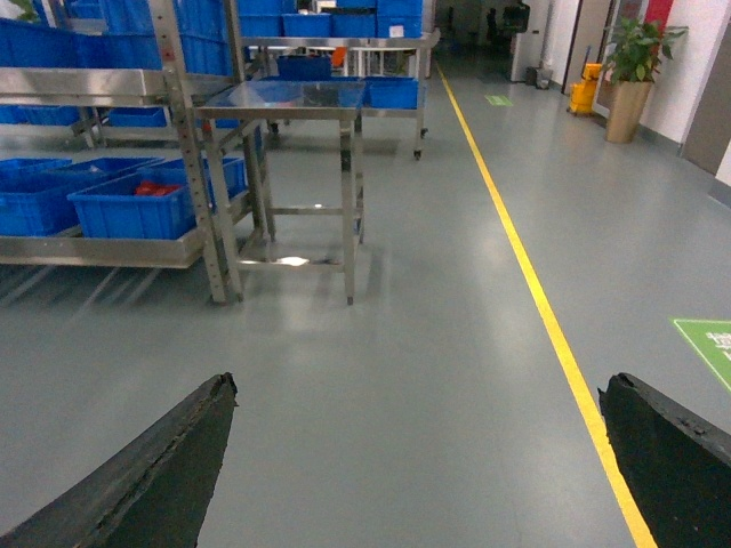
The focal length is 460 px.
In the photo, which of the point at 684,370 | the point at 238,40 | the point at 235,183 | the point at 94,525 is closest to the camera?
the point at 94,525

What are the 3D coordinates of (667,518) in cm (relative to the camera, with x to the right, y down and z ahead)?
(5.3, 4.2, 8.2)

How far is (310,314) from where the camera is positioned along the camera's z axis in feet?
6.031

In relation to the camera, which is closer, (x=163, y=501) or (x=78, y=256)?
(x=163, y=501)

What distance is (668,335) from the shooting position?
5.713 feet

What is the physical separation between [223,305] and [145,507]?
75.62 inches

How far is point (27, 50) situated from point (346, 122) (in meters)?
1.102

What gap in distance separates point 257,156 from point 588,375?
169.0 cm

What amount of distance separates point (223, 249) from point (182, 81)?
2.236 ft

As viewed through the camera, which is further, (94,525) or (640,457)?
(640,457)

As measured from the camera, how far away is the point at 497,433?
1328mm

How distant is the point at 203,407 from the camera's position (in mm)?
85

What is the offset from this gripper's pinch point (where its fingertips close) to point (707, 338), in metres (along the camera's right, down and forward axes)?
(1.256, 0.181, 1.622)

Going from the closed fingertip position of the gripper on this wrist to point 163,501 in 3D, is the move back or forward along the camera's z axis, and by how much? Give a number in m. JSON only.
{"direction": "back", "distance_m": 0.029}

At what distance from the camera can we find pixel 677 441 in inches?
3.12

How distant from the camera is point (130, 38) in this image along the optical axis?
1.707 m

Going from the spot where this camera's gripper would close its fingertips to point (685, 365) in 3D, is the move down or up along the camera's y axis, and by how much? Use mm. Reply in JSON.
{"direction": "down", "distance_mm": 261}

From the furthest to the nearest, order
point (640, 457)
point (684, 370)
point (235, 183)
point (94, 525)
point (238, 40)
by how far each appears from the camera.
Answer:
point (235, 183)
point (238, 40)
point (684, 370)
point (640, 457)
point (94, 525)

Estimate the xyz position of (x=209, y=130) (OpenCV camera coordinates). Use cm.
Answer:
(-54.6, -51.6, 152.9)

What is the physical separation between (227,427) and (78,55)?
221.6 centimetres

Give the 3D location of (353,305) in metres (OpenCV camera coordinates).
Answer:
(-0.080, 0.086, 1.896)

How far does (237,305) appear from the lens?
6.221 feet

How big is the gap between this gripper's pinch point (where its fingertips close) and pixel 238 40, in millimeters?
2203

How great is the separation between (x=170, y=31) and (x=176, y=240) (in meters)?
0.655

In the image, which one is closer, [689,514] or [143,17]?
[689,514]

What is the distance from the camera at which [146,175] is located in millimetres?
1977

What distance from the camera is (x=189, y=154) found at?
1538 millimetres
